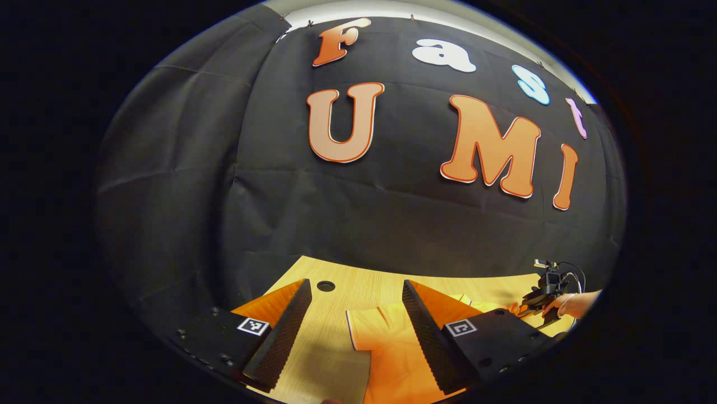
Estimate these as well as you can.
- The surface at 496,115 and the surface at 473,140: distance in mm?
- about 165 millimetres
- the depth at the surface at 299,267 in mm?
- about 532 millimetres
- The surface at 473,140 — depth in mm?
- about 436 millimetres
